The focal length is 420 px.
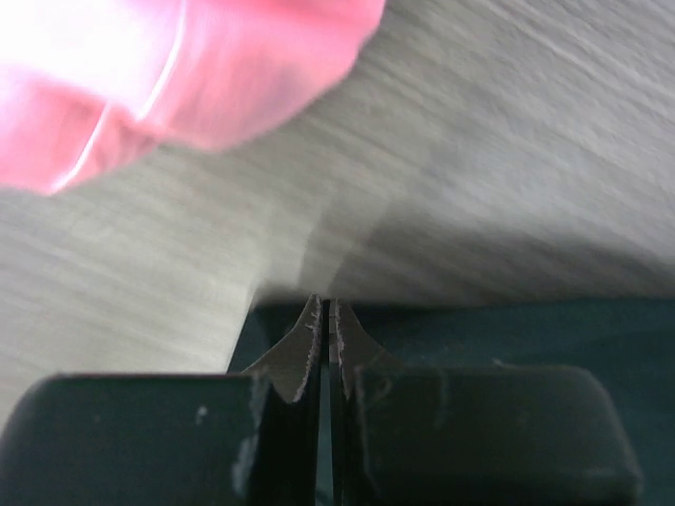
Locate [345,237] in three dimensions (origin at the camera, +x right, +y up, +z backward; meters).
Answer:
(0.003, 0.008, -0.193)

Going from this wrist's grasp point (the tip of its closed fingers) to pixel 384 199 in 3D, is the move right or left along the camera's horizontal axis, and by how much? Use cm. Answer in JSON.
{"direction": "right", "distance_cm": 2.4}

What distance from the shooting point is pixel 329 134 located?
0.572 feet

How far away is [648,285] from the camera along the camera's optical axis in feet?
0.641

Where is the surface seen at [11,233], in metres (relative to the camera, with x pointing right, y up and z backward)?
(-0.160, 0.011, -0.199)

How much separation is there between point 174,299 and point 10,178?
115mm

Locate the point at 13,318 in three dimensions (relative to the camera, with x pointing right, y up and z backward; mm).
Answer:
(-175, -34, -220)

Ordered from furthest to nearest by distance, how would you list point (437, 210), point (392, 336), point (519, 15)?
point (392, 336) > point (437, 210) > point (519, 15)

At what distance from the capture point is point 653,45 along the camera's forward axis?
0.156m

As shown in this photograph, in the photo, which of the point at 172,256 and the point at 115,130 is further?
the point at 172,256

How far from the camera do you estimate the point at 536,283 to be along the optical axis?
198 mm

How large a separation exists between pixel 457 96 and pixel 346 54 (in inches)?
2.78

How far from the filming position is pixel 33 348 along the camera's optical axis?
0.749ft

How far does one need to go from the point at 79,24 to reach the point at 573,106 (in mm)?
169

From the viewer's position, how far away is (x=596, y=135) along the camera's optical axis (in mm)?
169

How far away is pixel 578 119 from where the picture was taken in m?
0.167

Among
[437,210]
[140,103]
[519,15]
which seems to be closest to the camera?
[140,103]

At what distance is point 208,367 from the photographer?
0.228m

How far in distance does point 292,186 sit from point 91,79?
0.101m

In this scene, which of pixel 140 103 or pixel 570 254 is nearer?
pixel 140 103

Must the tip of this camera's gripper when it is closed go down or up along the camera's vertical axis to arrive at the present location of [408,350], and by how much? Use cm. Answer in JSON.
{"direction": "down", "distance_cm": 2.9}

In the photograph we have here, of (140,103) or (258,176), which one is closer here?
(140,103)

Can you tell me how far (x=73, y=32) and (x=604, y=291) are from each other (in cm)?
22.4

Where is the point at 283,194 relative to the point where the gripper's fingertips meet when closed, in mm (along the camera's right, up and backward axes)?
(-21, 45, -37)

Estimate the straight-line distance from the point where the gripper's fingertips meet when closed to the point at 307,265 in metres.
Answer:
0.053

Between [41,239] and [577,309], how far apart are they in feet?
0.860

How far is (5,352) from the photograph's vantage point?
0.755 feet
